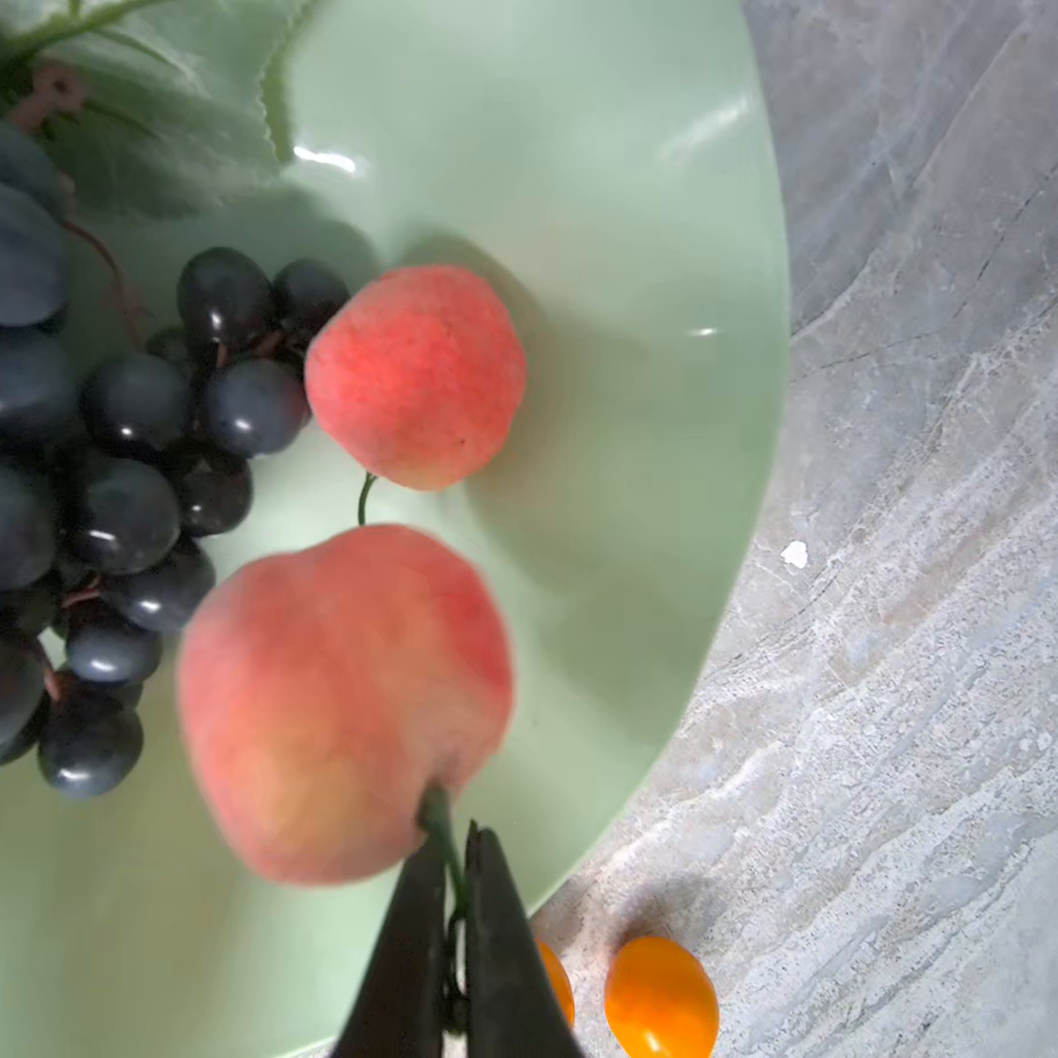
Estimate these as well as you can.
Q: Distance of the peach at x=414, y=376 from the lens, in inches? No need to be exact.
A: Maybe 4 in.
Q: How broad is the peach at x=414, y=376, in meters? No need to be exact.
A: I'd put it at 0.04 m.
